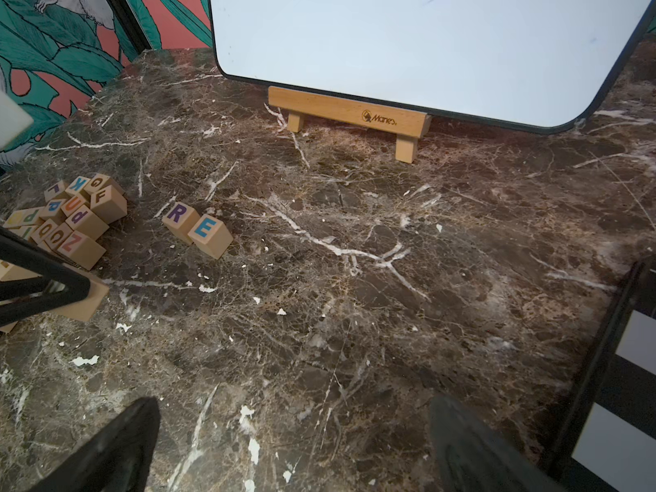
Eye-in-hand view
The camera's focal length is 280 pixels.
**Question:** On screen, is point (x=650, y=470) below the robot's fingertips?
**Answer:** Yes.

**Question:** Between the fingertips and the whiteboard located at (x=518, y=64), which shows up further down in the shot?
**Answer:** In the shot, the fingertips appear further down.

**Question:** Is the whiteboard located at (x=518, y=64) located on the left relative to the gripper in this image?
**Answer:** no

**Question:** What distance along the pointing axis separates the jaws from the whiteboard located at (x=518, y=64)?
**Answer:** Roughly 19.8 centimetres ahead of the tips.

